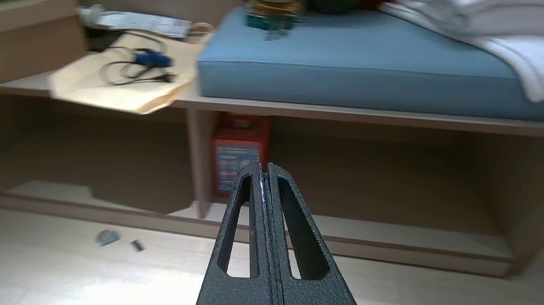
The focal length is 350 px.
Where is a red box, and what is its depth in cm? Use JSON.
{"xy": [242, 134], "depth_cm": 90.1}
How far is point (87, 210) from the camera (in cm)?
99.6
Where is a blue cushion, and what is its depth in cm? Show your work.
Position in the image: (359, 59)
Opposite edges: (207, 47), (512, 70)
Apparent size = √((512 - 207)² + (70 - 47)²) = 306 px
True size ≈ 56.2 cm
Depth = focal length · true size / apparent size = 350 · 56.2 / 306 = 64.3 cm
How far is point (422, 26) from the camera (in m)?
0.758
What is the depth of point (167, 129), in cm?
125.0
